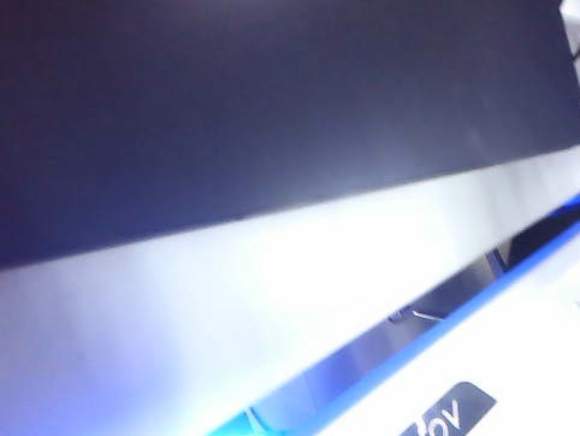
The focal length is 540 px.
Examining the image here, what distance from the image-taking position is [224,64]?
14.5 cm

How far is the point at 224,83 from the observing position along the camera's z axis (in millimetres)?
143

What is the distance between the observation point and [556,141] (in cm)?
25.6

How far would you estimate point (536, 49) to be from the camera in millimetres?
260

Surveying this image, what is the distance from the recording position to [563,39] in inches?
11.18

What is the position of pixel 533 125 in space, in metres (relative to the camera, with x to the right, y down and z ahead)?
(0.112, -0.042, 0.245)

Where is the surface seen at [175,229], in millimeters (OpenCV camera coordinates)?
(-26, 3, 128)

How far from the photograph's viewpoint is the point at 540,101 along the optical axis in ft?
0.83

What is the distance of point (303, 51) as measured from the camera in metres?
0.16

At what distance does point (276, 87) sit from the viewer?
0.15 m

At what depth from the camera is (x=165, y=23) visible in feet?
0.45
